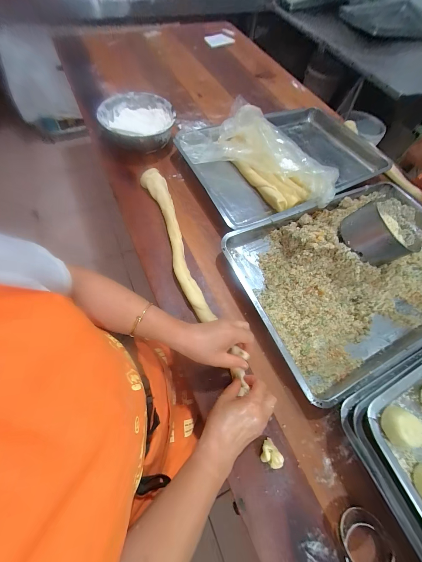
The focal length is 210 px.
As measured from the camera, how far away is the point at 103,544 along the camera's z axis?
0.518 feet

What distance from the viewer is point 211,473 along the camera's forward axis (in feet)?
0.89

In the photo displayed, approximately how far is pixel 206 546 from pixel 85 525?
3.497 feet

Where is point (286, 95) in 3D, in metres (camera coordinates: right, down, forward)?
(0.357, -0.883, 1.004)

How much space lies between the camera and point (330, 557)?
31.3 centimetres

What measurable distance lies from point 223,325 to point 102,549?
253 millimetres

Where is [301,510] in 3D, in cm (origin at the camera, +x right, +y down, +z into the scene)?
(14.3, 36.4, 33.5)

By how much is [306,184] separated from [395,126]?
1.47 meters

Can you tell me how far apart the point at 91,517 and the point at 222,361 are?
0.22m

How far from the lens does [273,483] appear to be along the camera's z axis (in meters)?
0.34

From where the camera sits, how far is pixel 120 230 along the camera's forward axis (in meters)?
1.52

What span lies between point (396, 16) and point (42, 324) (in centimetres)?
266.1

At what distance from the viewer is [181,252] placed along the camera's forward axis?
487mm

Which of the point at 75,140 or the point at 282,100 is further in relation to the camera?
the point at 75,140

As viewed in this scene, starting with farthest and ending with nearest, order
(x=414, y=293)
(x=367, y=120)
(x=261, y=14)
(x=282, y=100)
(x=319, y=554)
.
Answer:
(x=261, y=14) → (x=367, y=120) → (x=282, y=100) → (x=414, y=293) → (x=319, y=554)

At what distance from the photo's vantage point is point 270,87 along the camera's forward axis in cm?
100.3

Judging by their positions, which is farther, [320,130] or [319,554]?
[320,130]

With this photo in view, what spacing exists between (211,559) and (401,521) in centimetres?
87.5

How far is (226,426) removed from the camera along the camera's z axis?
11.99 inches

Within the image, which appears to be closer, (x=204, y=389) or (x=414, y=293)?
(x=204, y=389)

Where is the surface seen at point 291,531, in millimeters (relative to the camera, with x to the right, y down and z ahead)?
(124, 385, 324)

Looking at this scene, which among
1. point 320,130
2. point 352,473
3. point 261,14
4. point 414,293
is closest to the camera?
point 352,473

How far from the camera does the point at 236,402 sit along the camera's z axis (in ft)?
1.07
